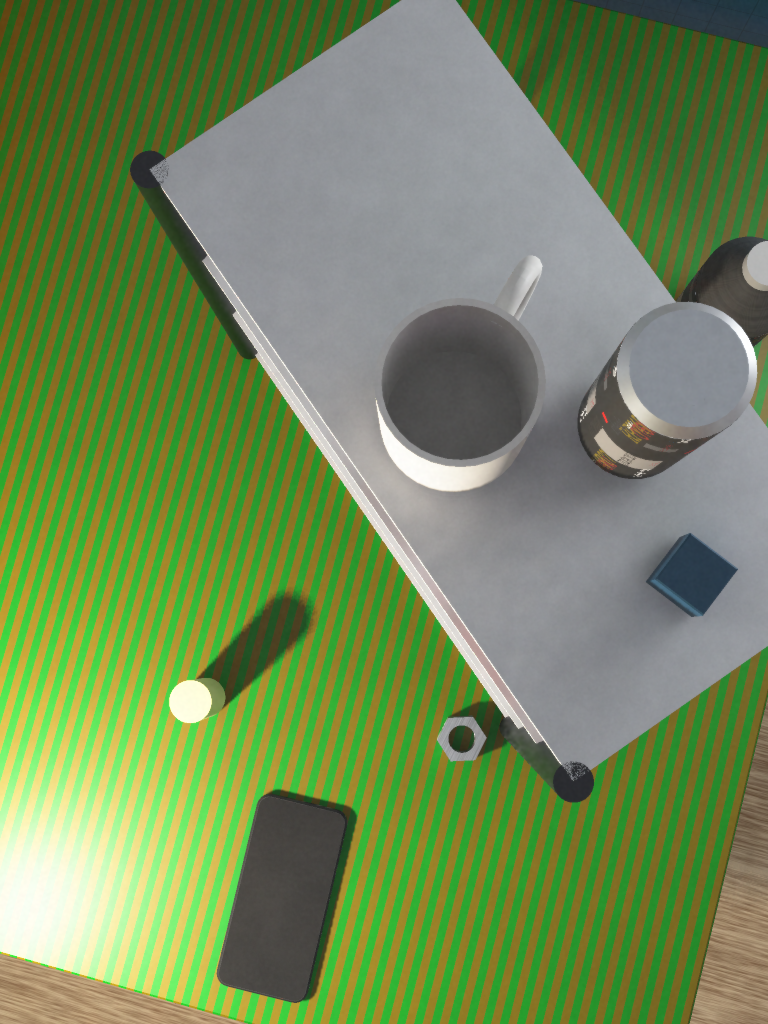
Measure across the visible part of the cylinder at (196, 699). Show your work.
Real span ≈ 2.8 cm
Edge pixels: (190, 680), (203, 718)
Span in pixels = √((203 − 190)² + (718 − 680)²) = 40 px
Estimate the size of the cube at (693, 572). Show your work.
Real span ≈ 2.9 cm
Edge pixels: (672, 601), (711, 549)
Span in pixels = √((711 − 672)² + (601 − 549)²) = 65 px
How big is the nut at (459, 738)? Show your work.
Real span ≈ 3.6 cm
Edge pixels: (437, 738), (485, 738)
Span in pixels = 485 − 437 = 48 px
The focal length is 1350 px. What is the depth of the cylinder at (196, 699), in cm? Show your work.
Depth = focal length × real span ÷ span in pixels = 1350 × 2.8 ÷ 40 = 94.5 cm
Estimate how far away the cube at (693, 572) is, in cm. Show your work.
Depth = focal length × real span ÷ span in pixels = 1350 × 2.9 ÷ 65 = 60.2 cm
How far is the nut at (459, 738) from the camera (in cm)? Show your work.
Depth = focal length × real span ÷ span in pixels = 1350 × 3.6 ÷ 48 = 101.2 cm
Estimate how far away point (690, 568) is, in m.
0.61
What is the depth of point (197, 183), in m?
0.66
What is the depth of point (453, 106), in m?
0.66
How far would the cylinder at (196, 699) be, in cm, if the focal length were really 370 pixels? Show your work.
Depth = focal length × real span ÷ span in pixels = 370 × 2.8 ÷ 40 = 25.9 cm
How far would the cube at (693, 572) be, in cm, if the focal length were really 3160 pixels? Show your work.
Depth = focal length × real span ÷ span in pixels = 3160 × 2.9 ÷ 65 = 141.0 cm
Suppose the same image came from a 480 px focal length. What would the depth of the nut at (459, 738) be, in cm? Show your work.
Depth = focal length × real span ÷ span in pixels = 480 × 3.6 ÷ 48 = 36.0 cm
